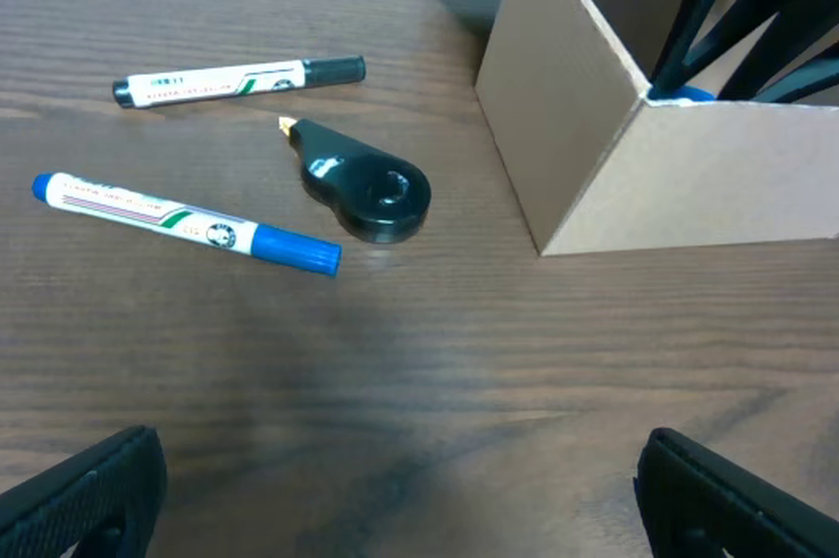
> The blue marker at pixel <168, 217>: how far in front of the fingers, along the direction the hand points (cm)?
about 14.3 centimeters
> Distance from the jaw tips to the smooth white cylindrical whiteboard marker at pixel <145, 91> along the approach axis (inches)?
about 8.4 inches
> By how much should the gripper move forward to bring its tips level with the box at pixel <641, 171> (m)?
about 0.136 meters
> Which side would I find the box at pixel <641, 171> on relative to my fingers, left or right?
right
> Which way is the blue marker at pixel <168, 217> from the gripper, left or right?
left
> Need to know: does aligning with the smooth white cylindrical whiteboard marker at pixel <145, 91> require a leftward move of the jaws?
yes
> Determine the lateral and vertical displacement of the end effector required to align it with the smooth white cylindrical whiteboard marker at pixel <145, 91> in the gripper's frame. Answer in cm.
13.2 centimeters left and 4.0 centimeters up
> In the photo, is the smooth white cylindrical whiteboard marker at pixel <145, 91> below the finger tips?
no
